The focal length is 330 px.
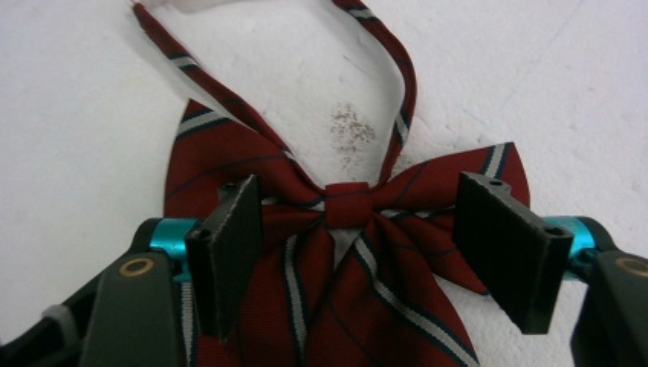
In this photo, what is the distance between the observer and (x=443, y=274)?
4.33 inches

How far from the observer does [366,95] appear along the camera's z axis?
0.141m

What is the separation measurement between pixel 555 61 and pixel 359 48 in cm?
8.7

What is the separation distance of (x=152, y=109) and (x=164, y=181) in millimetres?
33

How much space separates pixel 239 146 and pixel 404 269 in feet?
0.219

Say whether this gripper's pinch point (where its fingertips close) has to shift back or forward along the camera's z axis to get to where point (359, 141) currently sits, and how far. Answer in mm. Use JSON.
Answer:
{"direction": "forward", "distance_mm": 22}

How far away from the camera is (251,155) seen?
0.322 feet

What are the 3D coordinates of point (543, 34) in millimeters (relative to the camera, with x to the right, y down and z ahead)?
(100, -68, 150)

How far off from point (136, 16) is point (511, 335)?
195mm

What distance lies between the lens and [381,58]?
146 mm

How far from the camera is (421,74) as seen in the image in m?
0.144

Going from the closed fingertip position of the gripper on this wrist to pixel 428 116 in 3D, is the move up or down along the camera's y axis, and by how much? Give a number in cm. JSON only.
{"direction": "up", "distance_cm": 3.4}

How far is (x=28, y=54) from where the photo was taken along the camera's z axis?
14.5cm

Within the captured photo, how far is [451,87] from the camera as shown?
5.59 inches

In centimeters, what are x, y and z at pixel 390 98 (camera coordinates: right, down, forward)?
(2.8, -3.6, 14.0)

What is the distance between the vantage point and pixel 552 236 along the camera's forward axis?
0.202 ft

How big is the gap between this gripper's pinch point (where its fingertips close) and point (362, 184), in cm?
1.0

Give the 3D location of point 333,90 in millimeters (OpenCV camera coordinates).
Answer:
(4, -39, 141)

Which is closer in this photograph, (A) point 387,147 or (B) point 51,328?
(B) point 51,328

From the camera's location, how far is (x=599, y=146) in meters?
0.135

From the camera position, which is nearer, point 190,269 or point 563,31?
point 190,269

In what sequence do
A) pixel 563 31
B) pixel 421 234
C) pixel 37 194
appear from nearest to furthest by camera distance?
pixel 421 234, pixel 37 194, pixel 563 31

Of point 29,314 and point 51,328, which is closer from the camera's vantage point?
point 51,328

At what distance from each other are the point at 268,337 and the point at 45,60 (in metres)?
0.151

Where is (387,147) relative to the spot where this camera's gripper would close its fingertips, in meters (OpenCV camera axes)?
(0.017, -0.021, 0.022)

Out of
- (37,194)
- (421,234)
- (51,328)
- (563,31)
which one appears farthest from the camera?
(563,31)

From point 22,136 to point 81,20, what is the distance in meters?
0.059
